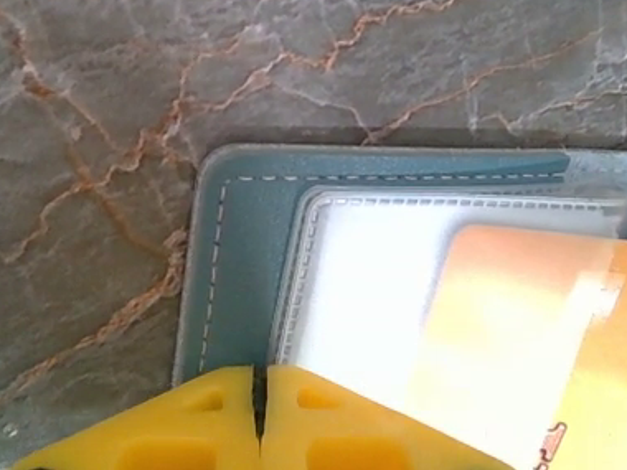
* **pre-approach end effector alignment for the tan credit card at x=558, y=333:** 4.8 cm to the right; 0.2 cm up.
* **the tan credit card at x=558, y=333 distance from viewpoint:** 10.3 cm.
